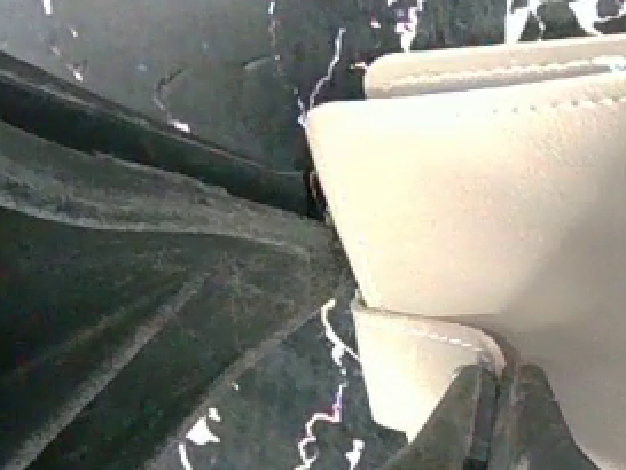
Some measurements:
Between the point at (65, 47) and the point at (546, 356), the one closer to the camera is the point at (546, 356).
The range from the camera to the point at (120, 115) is 15.5cm.
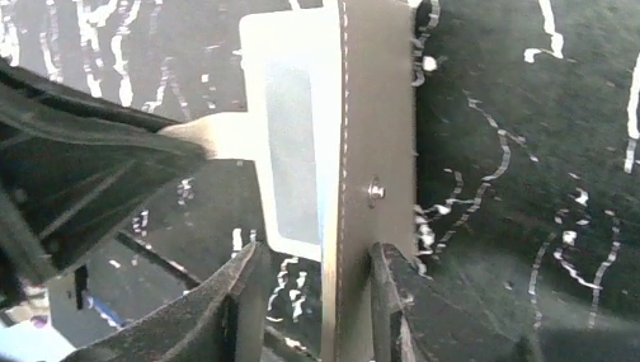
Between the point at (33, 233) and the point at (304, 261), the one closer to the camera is the point at (33, 233).
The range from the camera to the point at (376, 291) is 13.9cm.
